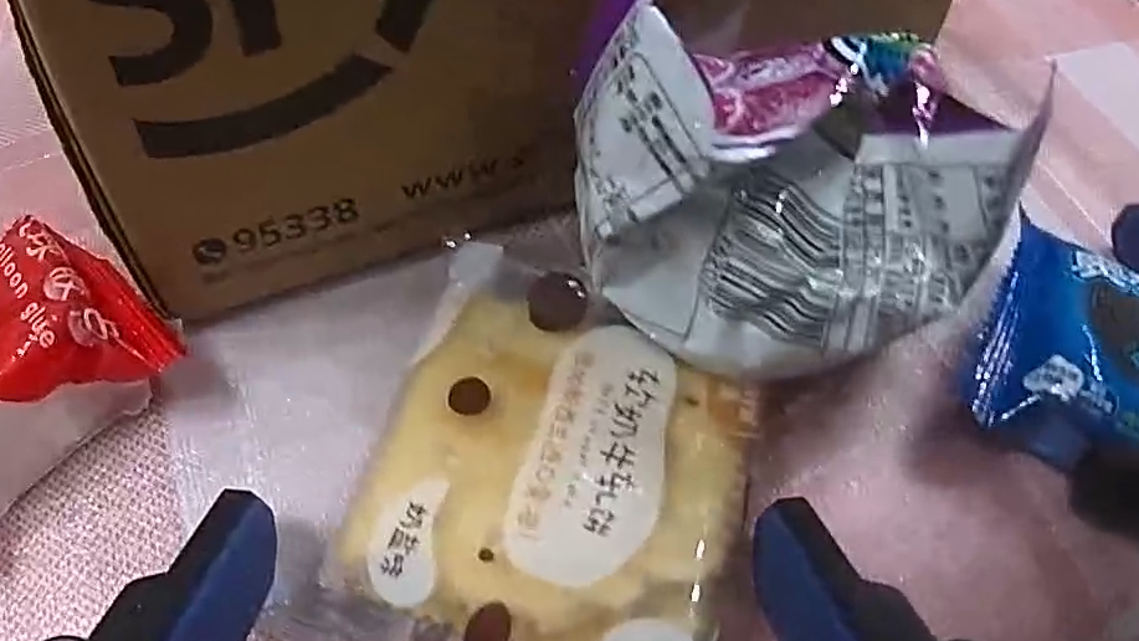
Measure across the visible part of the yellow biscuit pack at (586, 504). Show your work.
Actual size ≈ 5.6 cm
Edges: (377, 448), (736, 544)
Size in pixels = √((736 - 377)² + (544 - 448)²) = 372 px
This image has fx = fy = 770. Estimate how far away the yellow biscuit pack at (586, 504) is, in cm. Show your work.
Depth = focal length · actual size / size in pixels = 770 · 5.6 / 372 = 11.6 cm
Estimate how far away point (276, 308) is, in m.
0.154
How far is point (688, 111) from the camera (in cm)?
8.7
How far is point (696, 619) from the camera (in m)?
0.097
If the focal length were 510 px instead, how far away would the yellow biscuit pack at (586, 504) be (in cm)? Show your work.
Depth = focal length · actual size / size in pixels = 510 · 5.6 / 372 = 7.7 cm
